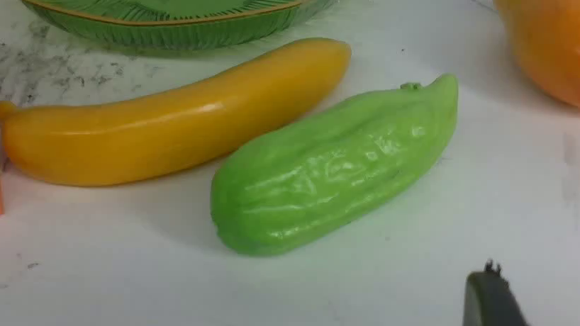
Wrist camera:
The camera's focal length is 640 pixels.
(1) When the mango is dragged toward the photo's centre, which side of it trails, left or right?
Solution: Right
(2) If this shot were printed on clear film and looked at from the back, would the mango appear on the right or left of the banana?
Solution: Left
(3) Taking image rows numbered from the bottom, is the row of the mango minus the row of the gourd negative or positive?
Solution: Positive
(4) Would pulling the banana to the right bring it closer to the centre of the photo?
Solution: Yes
